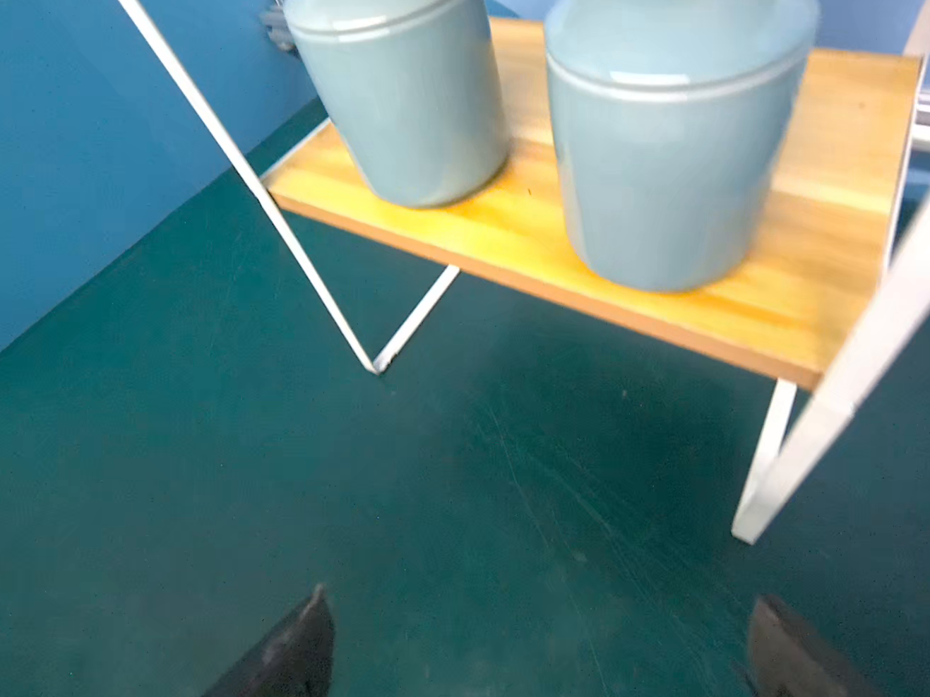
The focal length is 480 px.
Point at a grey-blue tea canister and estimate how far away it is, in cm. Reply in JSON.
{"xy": [680, 44], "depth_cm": 12.5}
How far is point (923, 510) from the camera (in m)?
0.277
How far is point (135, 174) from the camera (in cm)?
53.6
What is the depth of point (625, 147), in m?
0.141
